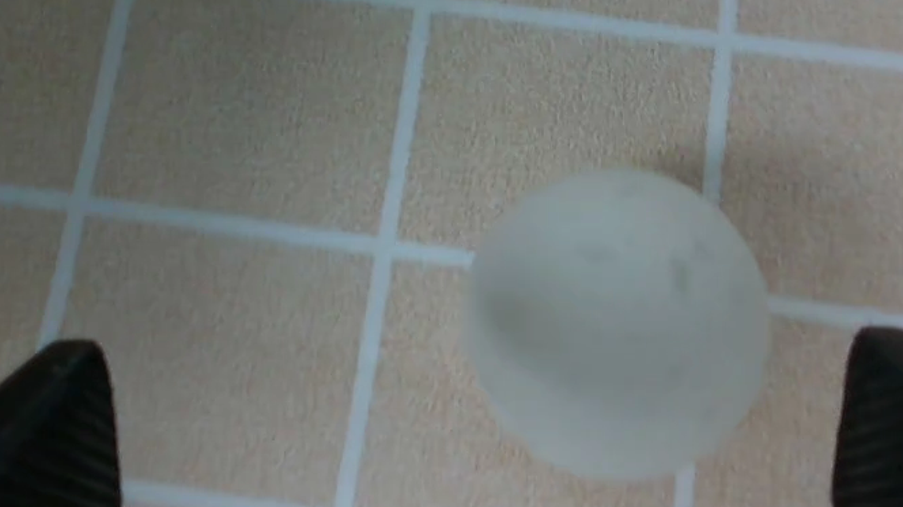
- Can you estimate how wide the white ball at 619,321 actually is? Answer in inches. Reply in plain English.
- Side to side, the width of the white ball at 619,321 is about 1.5 in.
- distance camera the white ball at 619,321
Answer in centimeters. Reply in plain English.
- The distance from the camera to the white ball at 619,321 is 14.7 cm.
